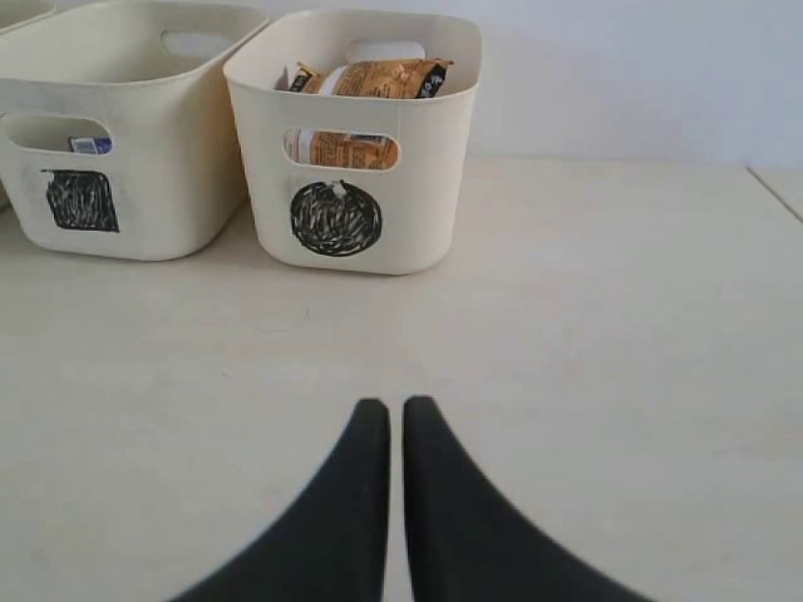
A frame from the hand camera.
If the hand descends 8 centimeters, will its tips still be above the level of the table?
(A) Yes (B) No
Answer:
(A) Yes
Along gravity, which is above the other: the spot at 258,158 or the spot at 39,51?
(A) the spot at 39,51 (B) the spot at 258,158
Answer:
(A) the spot at 39,51
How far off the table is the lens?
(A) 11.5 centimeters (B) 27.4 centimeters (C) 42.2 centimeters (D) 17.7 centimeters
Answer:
(B) 27.4 centimeters
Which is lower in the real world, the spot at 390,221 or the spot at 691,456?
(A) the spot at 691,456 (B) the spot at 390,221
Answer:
(A) the spot at 691,456
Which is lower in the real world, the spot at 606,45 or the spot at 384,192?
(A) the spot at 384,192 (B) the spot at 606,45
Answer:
(A) the spot at 384,192
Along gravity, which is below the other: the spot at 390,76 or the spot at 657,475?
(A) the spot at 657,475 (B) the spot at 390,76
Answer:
(A) the spot at 657,475
